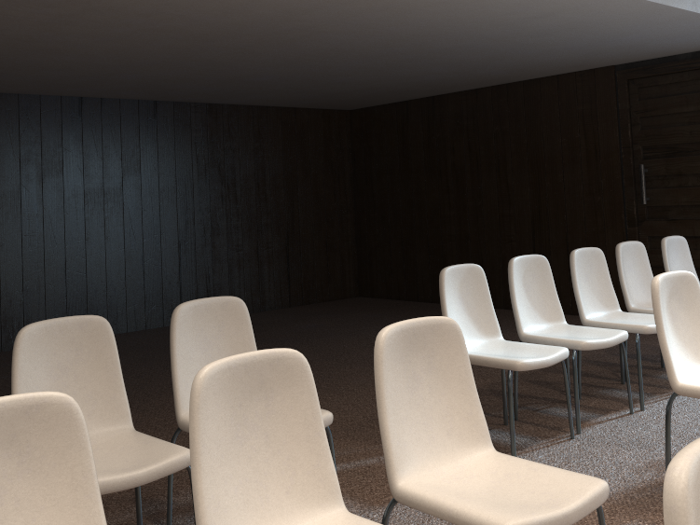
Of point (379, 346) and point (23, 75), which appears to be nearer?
point (379, 346)

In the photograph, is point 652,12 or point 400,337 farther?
point 652,12

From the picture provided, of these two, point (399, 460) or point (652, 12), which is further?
point (652, 12)

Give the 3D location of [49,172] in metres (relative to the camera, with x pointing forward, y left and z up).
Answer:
(8.05, 2.99, 0.90)

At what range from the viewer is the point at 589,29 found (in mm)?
5956

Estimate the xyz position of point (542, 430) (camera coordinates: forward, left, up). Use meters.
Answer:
(4.54, -1.03, -0.88)

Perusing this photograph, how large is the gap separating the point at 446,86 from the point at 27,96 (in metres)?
4.33

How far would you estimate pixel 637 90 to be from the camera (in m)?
7.69

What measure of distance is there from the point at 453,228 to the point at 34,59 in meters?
5.14

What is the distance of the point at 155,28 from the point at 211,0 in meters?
0.82

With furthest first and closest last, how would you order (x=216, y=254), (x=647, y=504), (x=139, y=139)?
1. (x=216, y=254)
2. (x=139, y=139)
3. (x=647, y=504)

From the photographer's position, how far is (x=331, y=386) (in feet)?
19.0

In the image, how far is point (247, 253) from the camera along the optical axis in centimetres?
967

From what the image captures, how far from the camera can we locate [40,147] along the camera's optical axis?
7.97 meters

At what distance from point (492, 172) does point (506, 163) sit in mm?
212

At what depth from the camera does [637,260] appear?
576 centimetres

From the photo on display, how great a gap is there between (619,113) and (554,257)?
64.6 inches

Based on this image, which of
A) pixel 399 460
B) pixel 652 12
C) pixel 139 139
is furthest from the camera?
pixel 139 139

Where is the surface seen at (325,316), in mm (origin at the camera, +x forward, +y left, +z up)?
(9189, 269, -583)

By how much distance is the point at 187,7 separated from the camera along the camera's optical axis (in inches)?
185

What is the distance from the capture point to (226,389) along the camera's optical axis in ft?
6.82

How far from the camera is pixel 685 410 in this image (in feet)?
15.7

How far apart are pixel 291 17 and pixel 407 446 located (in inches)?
133
